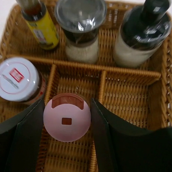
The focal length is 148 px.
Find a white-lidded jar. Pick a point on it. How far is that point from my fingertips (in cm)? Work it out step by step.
Where the fingertips would meet: at (67, 102), depth ≈ 14.9 cm
White-lidded jar: at (16, 78), depth ≈ 19.9 cm
Forward = object depth − fingertip depth = 19.9 − 14.9 = 5.0 cm
Right of the fingertips ≈ -7.1 cm
Down from the fingertips ≈ -2.5 cm
Distance = √(forward² + right² + down²) = √(5.0² + (-7.1)² + (-2.5)²) = 9.0 cm
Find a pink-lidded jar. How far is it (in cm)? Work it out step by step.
Pixel: (66, 123)
Edges: (67, 93), (67, 141)
Size in pixels = 141 − 93 = 48 px
Physical size ≈ 4.6 cm
Distance from the camera = focal length × physical size ÷ size in pixels = 148 × 4.6 ÷ 48 = 14.2 cm
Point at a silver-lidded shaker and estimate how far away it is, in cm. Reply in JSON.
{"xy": [80, 14], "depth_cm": 17.1}
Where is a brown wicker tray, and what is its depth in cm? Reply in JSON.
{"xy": [170, 71], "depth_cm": 22.2}
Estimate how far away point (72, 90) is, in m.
0.284
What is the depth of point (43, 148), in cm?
24.3
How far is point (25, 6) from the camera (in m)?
0.189
